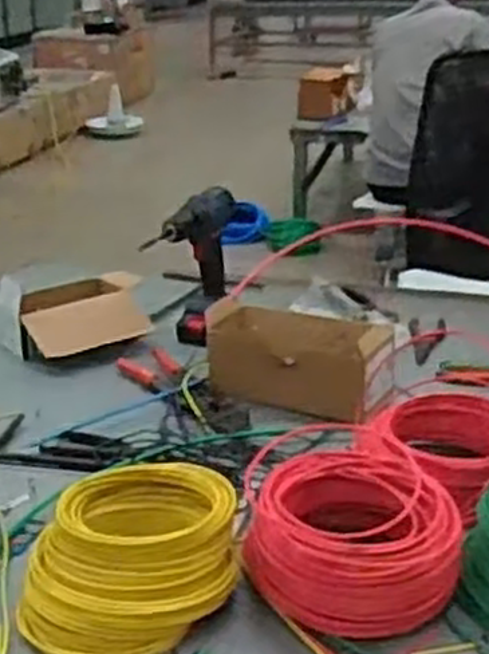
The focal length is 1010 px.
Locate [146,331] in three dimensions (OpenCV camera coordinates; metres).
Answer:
(-0.142, 0.008, 1.454)

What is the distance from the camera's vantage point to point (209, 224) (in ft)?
4.720

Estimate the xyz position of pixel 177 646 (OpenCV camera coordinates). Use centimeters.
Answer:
(-5.6, 26.8, 82.0)

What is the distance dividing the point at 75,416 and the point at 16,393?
9.9 centimetres

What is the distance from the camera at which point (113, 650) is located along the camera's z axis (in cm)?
80.6

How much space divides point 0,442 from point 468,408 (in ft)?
1.746

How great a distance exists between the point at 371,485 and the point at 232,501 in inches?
5.10

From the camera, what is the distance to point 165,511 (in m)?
0.956

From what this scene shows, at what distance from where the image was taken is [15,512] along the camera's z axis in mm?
1001

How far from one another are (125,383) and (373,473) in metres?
0.489

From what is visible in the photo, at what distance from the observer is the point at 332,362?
123.5cm

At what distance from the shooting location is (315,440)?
3.794 ft

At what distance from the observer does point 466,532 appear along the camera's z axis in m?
0.891

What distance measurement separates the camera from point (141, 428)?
3.880 ft

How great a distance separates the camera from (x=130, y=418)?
1218 millimetres

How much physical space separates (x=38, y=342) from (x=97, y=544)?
577 mm

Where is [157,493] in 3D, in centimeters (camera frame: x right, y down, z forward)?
(-8.4, 16.2, 95.8)
